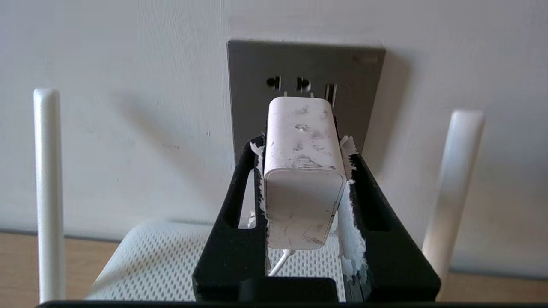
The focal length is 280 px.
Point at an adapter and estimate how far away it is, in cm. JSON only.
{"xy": [302, 171], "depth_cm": 9.6}
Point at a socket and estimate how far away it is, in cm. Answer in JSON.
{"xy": [306, 73], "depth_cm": 17.2}
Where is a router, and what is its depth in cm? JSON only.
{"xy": [171, 265], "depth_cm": 22.2}
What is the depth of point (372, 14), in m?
0.159
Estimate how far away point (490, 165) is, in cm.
20.6
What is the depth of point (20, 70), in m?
0.194
